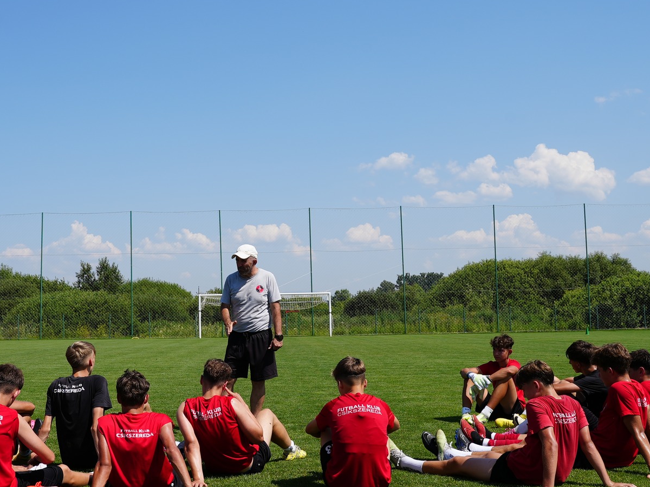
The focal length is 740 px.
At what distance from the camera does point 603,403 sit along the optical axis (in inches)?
288

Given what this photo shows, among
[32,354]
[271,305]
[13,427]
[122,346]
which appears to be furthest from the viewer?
[122,346]

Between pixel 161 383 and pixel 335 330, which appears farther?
pixel 335 330

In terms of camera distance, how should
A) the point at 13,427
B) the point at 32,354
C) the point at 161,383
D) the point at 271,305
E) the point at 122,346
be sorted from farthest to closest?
1. the point at 122,346
2. the point at 32,354
3. the point at 161,383
4. the point at 271,305
5. the point at 13,427

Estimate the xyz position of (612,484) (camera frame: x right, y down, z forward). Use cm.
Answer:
(208, 176, 568)

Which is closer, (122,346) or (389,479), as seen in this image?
(389,479)

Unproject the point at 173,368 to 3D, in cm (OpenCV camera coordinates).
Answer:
(-334, 277, 1604)

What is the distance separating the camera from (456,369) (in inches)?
607

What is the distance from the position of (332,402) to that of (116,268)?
5087 cm

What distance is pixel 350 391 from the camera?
5.73 m

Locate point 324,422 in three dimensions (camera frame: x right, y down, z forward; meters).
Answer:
(-0.01, 1.36, 5.67)

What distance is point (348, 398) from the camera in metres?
5.59

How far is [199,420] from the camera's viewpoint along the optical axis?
19.2 ft

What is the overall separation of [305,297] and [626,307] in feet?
54.2

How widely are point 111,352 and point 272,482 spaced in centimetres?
1815

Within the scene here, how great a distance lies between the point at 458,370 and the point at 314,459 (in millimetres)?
8724

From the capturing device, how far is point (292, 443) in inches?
274

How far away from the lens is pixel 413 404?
1030 centimetres

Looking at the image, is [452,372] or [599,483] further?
[452,372]

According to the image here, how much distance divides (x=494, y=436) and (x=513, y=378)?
144cm

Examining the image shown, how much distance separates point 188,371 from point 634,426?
10639 millimetres

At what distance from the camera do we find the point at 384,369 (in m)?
15.7

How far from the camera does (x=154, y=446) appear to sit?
17.0 ft
